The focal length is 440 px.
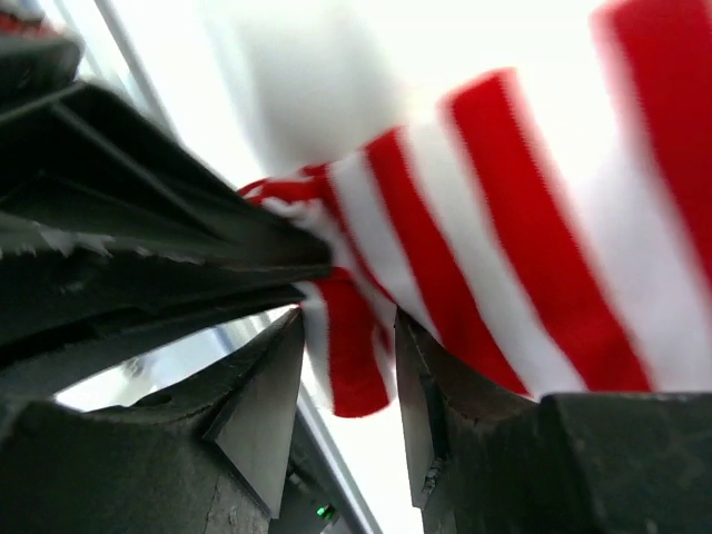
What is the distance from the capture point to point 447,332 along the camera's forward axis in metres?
0.123

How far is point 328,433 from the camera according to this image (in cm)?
28.6

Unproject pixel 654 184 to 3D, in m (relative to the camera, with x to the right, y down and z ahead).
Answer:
(0.054, -0.015, 0.081)

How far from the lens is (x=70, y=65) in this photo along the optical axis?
10.4cm

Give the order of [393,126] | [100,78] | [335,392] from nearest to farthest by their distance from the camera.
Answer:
[393,126] < [335,392] < [100,78]

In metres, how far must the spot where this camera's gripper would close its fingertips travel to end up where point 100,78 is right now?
0.185

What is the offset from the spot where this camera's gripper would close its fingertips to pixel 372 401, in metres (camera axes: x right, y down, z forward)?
(0.008, 0.028, 0.001)

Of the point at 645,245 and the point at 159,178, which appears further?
the point at 159,178

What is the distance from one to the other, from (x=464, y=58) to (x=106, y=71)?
7.68 inches

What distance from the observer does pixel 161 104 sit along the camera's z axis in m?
0.193

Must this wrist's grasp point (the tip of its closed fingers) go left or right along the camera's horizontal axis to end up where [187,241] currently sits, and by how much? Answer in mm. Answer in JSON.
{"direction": "left", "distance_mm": 37}

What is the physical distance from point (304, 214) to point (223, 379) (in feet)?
0.210

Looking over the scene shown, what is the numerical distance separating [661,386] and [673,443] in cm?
8.2

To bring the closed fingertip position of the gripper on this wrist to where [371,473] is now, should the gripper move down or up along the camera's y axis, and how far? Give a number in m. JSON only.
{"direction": "down", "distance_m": 0.113}

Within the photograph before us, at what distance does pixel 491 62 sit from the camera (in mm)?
89

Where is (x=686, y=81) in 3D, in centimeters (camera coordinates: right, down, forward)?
(5.2, -3.0, 7.0)

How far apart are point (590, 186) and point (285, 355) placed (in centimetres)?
8.1

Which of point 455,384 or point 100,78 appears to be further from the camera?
point 100,78

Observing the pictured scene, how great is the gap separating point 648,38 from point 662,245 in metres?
0.038

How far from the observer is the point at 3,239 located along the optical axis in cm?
6.0

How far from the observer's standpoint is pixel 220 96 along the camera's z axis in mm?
160

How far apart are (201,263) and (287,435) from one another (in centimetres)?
5.3

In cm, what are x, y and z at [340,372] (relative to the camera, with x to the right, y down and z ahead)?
(-0.8, 3.5, 14.2)

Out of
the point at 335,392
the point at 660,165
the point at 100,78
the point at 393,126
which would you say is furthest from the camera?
the point at 100,78

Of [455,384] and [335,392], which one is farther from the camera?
[335,392]

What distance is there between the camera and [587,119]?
0.270 feet

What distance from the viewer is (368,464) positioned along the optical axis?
26.7 centimetres
